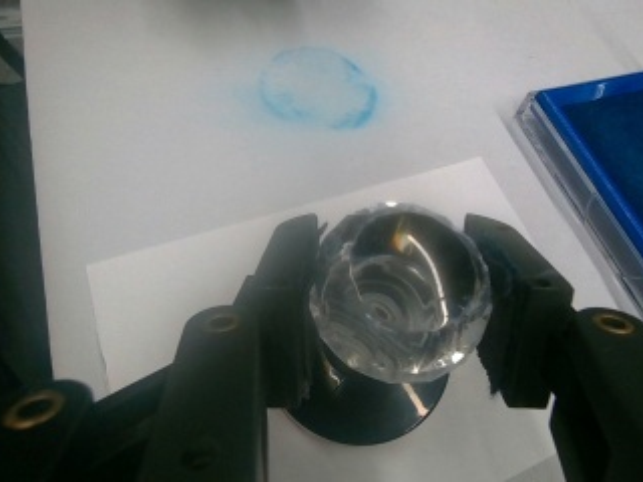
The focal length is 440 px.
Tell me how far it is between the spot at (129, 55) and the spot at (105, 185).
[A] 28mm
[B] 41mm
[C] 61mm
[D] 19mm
[C] 61mm
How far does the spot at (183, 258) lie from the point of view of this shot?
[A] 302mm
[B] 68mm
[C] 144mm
[C] 144mm
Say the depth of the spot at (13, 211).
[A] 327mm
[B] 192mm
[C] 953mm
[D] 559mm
[B] 192mm
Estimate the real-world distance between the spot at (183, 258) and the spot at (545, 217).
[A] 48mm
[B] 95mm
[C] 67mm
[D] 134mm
[D] 134mm
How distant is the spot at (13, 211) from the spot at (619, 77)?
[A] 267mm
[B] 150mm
[A] 267mm
